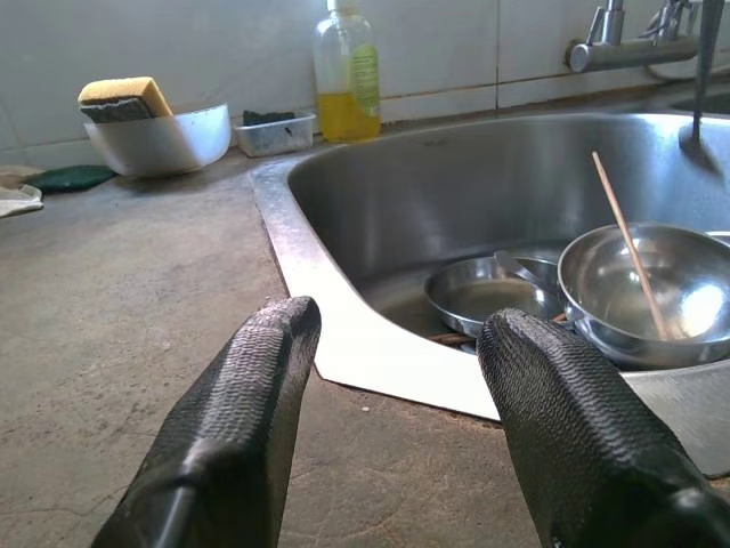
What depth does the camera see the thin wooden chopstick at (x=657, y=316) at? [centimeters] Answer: It's roughly 38.1 cm from the lens.
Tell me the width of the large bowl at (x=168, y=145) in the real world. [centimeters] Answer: 5.3 cm
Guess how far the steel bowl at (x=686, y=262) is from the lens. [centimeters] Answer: 39.6 cm.
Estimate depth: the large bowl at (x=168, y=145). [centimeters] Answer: Roughly 42.6 cm from the viewpoint.
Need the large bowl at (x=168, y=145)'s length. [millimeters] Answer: About 119 mm.
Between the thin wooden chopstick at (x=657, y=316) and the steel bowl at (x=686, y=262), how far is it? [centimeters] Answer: About 5.9 cm apart.
